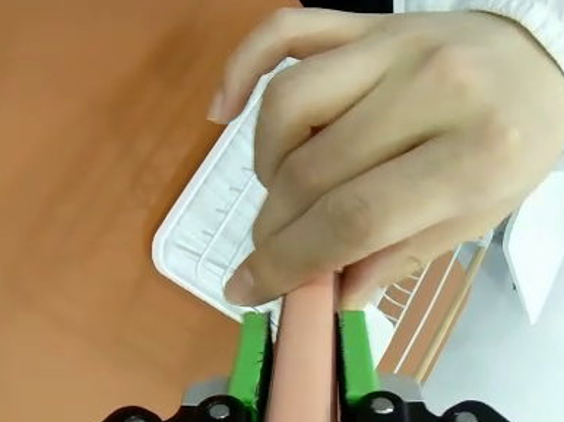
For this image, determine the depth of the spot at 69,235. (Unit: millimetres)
Somewhere near 445 millimetres.
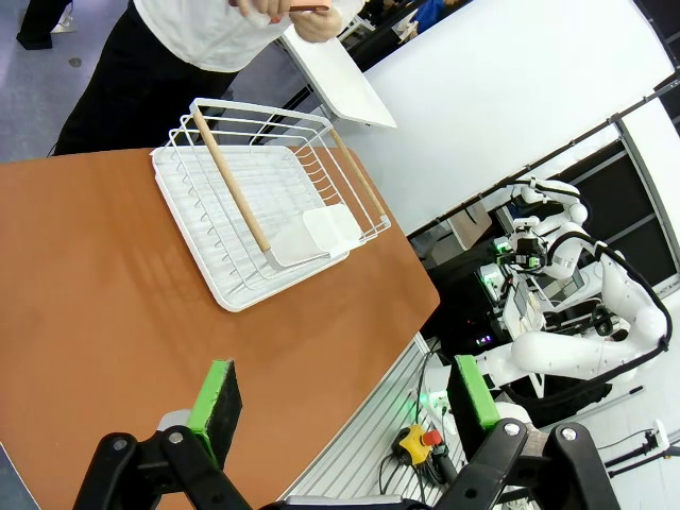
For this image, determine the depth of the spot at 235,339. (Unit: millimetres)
Somewhere near 570 millimetres.
